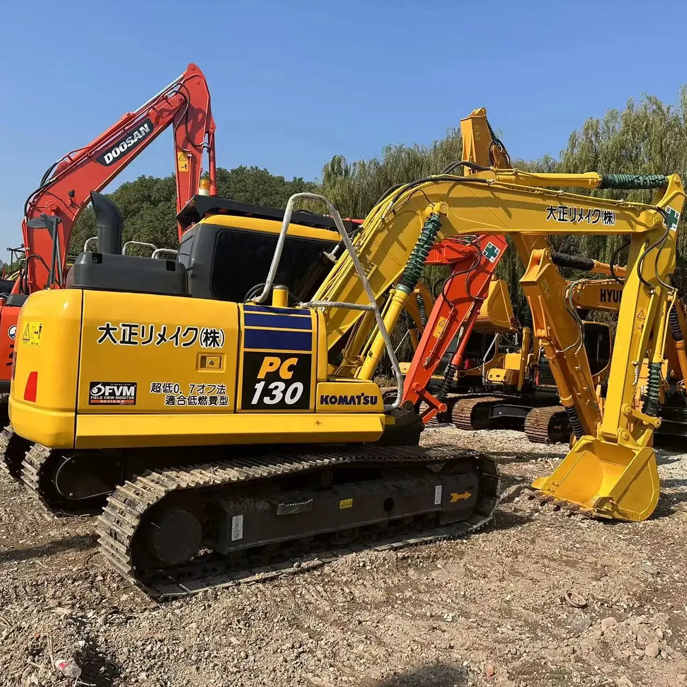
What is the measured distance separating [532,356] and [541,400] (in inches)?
36.7

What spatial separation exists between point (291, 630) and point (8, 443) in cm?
340

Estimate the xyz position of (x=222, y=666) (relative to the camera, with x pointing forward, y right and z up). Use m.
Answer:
(3.35, -0.63, -1.69)

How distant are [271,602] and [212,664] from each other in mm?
779

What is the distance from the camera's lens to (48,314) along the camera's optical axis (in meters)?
4.05

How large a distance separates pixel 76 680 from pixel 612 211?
248 inches

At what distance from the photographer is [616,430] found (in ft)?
21.5

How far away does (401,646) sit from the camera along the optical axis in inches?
144

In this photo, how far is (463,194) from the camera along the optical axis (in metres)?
5.98

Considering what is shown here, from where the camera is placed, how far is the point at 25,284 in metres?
10.1

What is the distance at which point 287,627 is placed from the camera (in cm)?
383

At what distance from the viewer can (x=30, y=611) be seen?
3812 mm

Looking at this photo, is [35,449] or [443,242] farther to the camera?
[443,242]

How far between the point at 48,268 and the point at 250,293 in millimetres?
6084

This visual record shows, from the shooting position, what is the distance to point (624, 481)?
627cm

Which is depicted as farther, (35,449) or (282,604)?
(35,449)

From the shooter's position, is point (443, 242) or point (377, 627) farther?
point (443, 242)

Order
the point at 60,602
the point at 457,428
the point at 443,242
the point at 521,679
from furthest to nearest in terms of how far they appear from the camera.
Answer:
the point at 457,428, the point at 443,242, the point at 60,602, the point at 521,679

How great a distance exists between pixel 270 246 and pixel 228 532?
2.31 meters

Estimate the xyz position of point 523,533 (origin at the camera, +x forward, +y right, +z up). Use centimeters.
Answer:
(580, 163, -172)

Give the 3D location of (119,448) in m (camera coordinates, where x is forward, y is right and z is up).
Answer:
(4.57, -1.60, -0.75)

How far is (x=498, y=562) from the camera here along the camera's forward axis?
16.7 ft

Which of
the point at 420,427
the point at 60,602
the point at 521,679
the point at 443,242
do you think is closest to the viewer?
the point at 521,679
